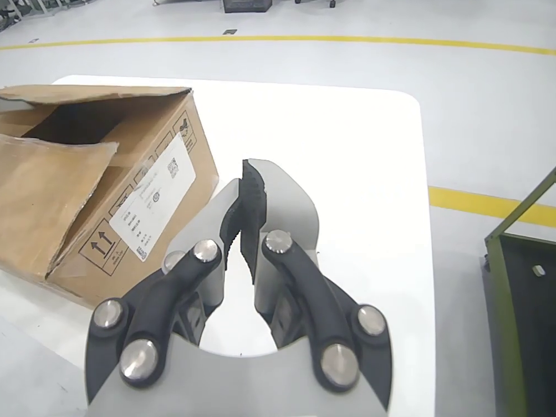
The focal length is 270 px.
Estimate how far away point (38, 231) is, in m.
0.195
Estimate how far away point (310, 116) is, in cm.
50.2
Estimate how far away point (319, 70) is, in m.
1.723
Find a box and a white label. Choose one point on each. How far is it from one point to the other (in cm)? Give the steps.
Box: at (30, 191), depth ~ 21.8 cm
White label: at (141, 220), depth ~ 26.9 cm
Gap across the image ~ 8.1 cm
Depth gap = 26.9 - 21.8 = 5.1 cm
Distance = sqrt(gap across the image**2 + depth gap**2) = sqrt(8.1**2 + 5.1**2) = 9.6 cm
